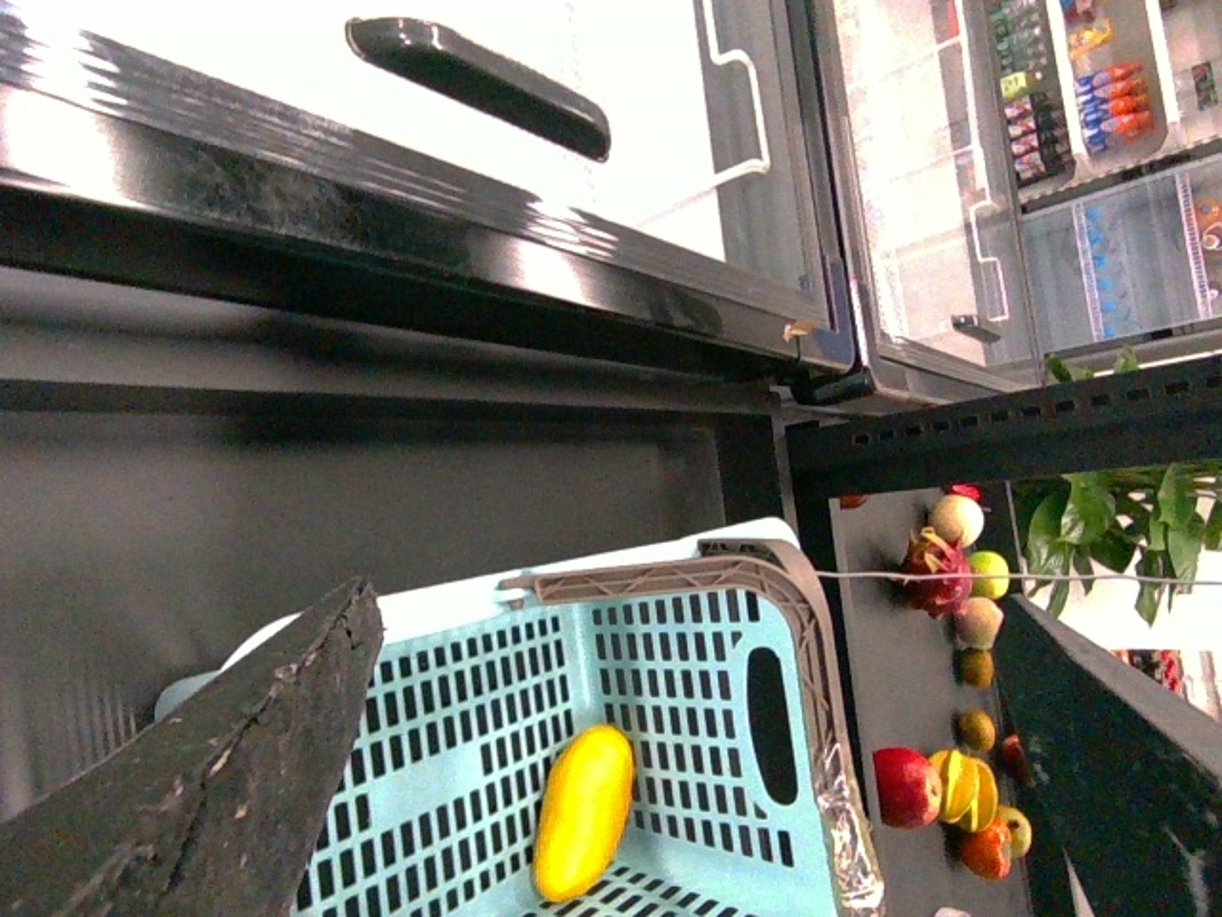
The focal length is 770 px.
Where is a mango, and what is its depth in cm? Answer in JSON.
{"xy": [583, 812], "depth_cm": 54.2}
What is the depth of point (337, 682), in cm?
8.8
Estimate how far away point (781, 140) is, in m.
0.751
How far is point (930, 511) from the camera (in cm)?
126.8
